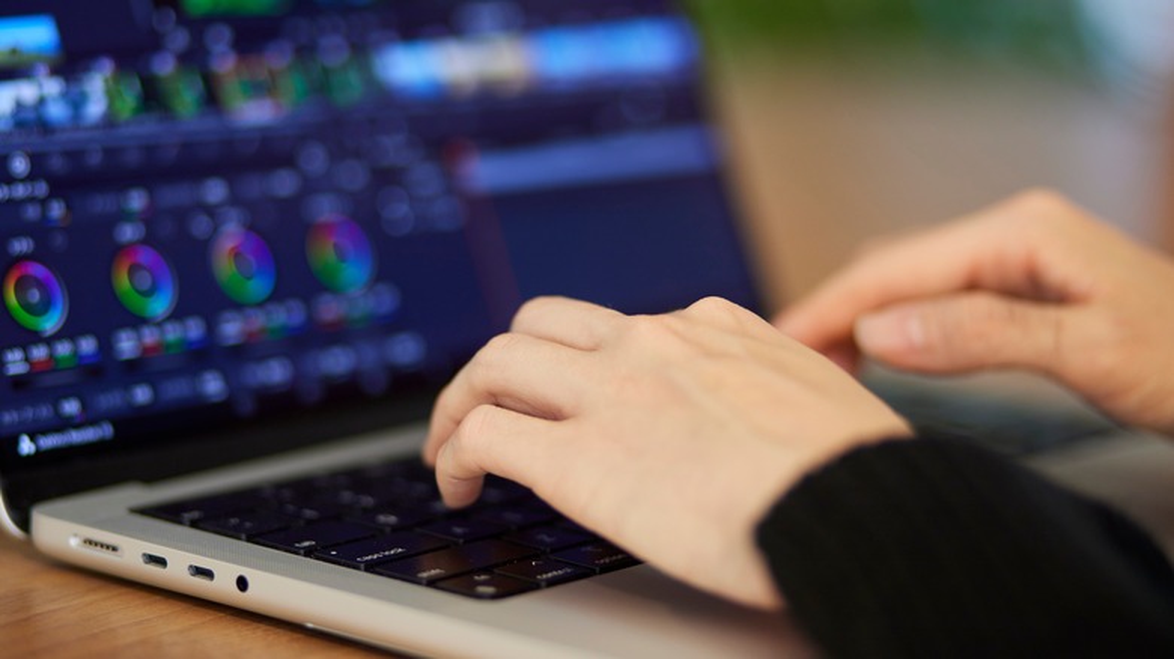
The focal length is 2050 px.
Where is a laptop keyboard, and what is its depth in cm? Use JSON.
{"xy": [411, 531], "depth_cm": 57.2}
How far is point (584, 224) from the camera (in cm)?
80.0
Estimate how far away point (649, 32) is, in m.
0.845
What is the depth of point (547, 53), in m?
0.803
